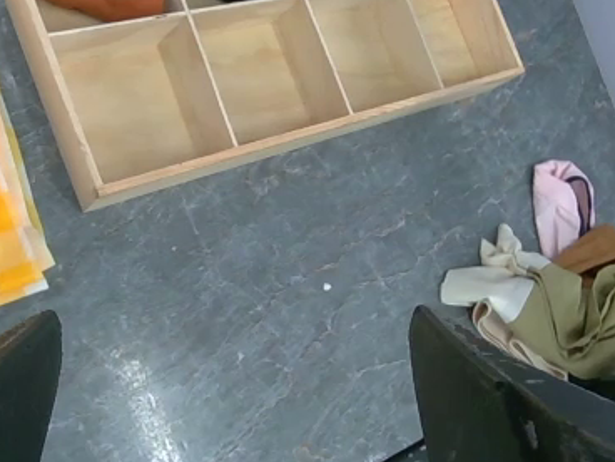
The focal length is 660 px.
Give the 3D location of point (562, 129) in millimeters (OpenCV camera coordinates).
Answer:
(279, -111, 751)

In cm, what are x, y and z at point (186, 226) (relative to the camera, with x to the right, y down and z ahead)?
(-9.4, -0.3, 49.9)

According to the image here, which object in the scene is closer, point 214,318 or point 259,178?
point 214,318

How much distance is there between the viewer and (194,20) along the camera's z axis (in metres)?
0.50

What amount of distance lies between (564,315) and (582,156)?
0.758 ft

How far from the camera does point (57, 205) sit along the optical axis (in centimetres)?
45.2

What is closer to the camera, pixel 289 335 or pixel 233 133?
pixel 233 133

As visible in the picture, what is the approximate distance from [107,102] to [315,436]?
30.4 centimetres

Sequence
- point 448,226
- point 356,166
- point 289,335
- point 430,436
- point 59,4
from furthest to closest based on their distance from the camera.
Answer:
point 448,226 → point 356,166 → point 289,335 → point 59,4 → point 430,436

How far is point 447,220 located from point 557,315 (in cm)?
12.8

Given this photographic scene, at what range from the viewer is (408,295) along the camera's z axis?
59.4cm

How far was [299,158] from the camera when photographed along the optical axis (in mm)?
566

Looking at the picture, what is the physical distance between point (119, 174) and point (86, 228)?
0.155 ft

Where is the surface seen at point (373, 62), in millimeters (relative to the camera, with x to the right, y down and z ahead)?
(60, -158, 626)

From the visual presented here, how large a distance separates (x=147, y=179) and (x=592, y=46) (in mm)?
629

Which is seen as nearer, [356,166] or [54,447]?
[54,447]

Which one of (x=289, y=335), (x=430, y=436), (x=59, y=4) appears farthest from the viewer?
(x=289, y=335)

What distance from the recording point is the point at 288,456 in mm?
504

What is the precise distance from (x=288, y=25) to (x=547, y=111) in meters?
0.33

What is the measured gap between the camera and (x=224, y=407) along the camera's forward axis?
0.48 metres

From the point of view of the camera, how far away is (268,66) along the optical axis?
0.56 meters

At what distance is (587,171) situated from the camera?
75.8 centimetres

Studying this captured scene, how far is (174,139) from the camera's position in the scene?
50.4 centimetres
